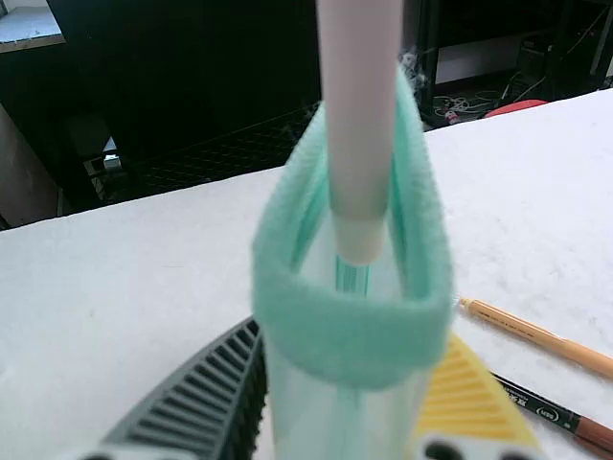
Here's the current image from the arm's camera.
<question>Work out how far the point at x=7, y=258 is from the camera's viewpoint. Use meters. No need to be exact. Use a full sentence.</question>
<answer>From the viewpoint of this photo, the point at x=7, y=258 is 0.43 m away.</answer>
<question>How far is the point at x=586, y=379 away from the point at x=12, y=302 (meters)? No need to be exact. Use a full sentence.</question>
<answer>Taking depth into account, the point at x=586, y=379 and the point at x=12, y=302 are 0.45 m apart.</answer>
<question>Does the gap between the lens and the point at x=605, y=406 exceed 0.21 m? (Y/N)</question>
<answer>Y.</answer>
